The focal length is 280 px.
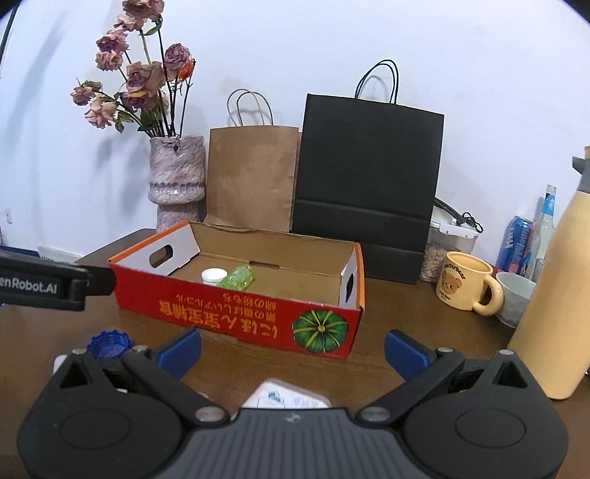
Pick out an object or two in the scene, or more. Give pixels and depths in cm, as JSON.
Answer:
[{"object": "white packet", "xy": [284, 398], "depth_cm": 18.9}, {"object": "yellow mug", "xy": [467, 281], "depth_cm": 40.5}]

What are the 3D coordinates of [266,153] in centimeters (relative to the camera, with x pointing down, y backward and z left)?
(-17.5, -55.2, 5.8)

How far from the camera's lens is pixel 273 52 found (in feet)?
1.768

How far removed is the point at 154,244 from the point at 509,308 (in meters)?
0.598

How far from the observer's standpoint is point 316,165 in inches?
19.41

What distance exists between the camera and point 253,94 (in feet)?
1.796

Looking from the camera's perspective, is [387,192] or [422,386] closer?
[422,386]

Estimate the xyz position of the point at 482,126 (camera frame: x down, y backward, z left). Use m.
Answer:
(-0.267, -0.495, -0.419)

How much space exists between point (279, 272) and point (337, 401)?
0.962 ft

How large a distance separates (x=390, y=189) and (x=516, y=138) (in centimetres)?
38.5

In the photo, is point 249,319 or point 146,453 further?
point 249,319

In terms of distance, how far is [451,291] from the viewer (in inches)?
16.82

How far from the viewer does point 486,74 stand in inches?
17.76

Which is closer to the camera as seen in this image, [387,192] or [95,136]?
[387,192]

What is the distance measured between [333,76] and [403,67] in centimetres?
15.7

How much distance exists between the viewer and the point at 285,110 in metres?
0.577

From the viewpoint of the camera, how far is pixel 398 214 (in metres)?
0.483

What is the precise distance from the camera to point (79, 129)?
69.0 centimetres
